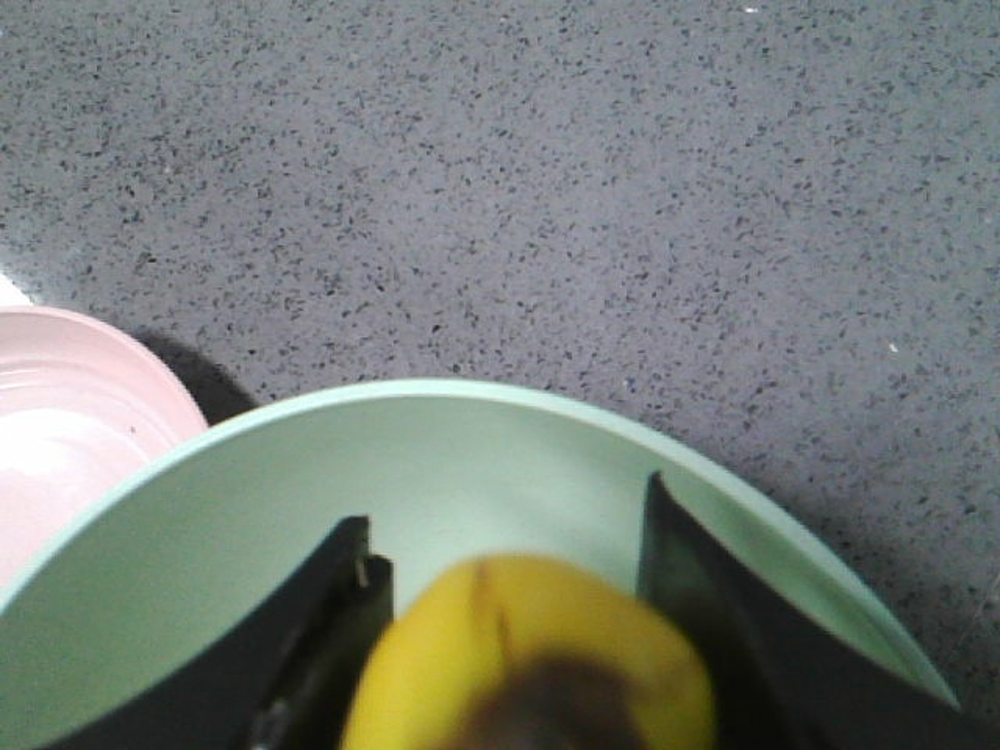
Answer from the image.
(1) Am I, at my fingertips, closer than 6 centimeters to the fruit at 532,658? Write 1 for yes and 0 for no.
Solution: 1
